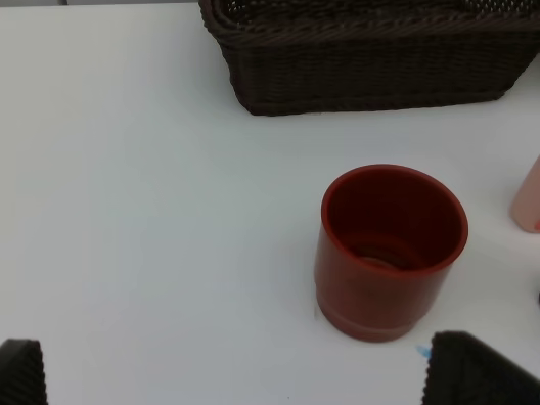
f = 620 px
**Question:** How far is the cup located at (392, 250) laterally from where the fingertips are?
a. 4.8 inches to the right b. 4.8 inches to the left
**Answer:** a.

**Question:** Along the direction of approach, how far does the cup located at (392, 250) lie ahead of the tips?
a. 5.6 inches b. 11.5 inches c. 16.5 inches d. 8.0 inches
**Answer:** b.

